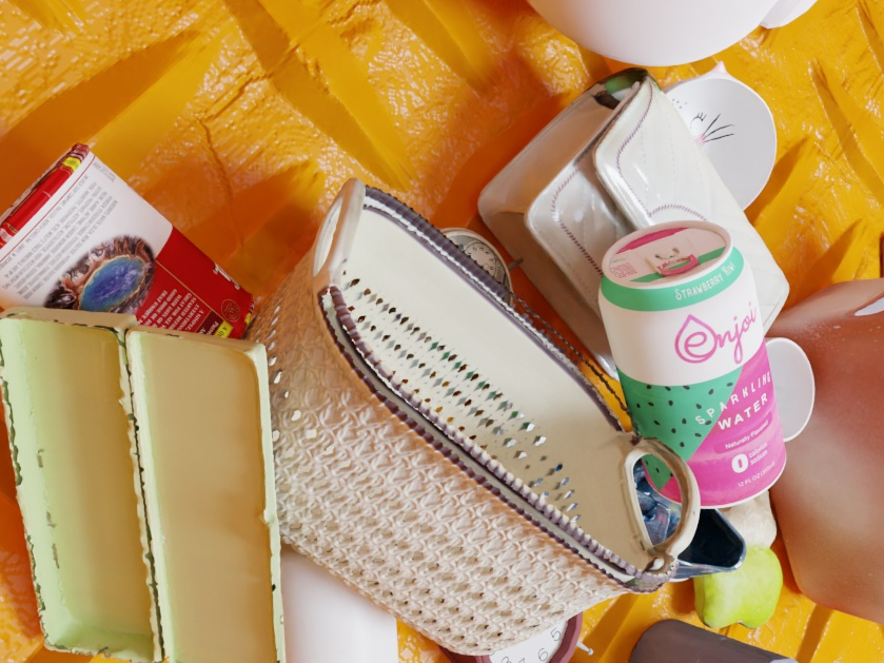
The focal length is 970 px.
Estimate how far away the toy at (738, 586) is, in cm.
75.4
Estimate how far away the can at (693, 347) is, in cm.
58.5
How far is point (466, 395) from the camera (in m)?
0.439
